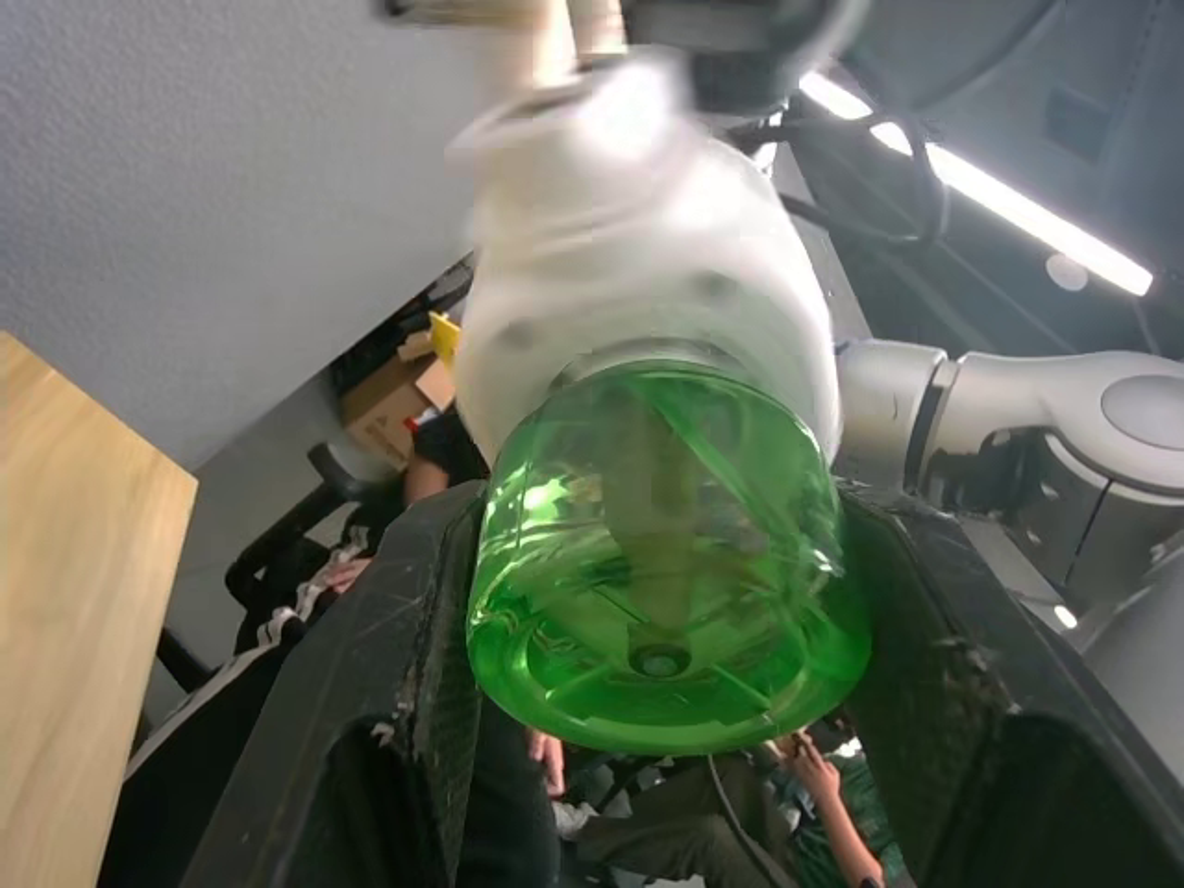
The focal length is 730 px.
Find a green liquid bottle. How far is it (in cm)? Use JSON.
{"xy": [663, 609], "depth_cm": 7.3}
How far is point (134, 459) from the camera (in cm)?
41.1
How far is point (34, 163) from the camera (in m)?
0.519
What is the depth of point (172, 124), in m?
0.550
